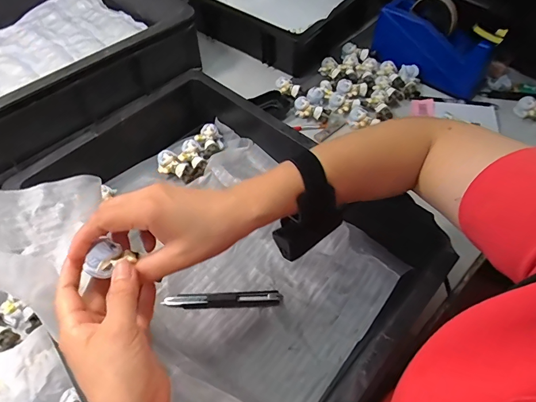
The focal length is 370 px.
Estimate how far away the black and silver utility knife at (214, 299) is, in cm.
45.0
